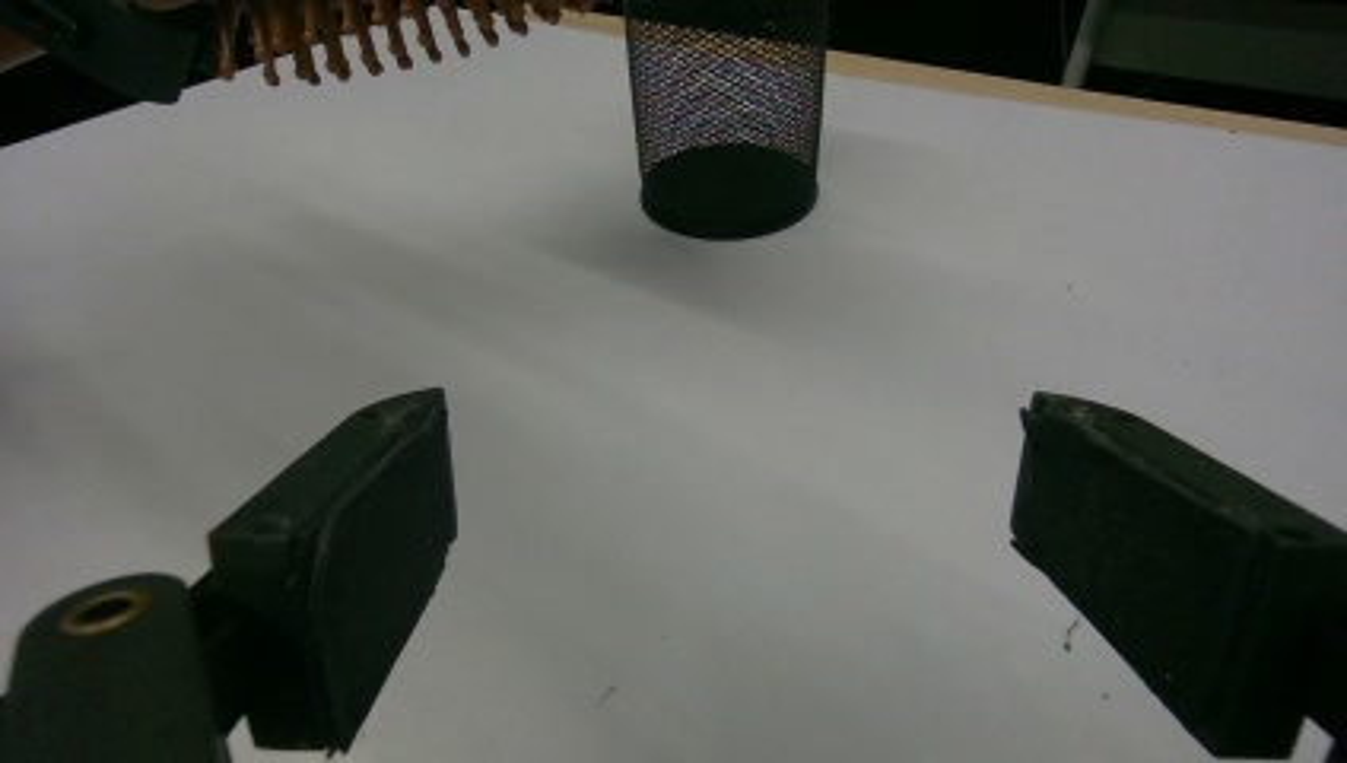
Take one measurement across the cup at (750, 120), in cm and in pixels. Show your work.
Real span ≈ 7.6 cm
Endpoints: (636, 120), (821, 120)
Apparent span = 821 − 636 = 185 px
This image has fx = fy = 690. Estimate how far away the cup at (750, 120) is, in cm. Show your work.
Distance = focal length × real span ÷ apparent span = 690 × 7.6 ÷ 185 = 28.3 cm
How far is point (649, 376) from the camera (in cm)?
23.9
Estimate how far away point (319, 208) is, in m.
0.346
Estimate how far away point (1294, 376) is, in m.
0.219
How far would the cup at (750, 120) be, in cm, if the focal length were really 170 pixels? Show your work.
Distance = focal length × real span ÷ apparent span = 170 × 7.6 ÷ 185 = 7.0 cm
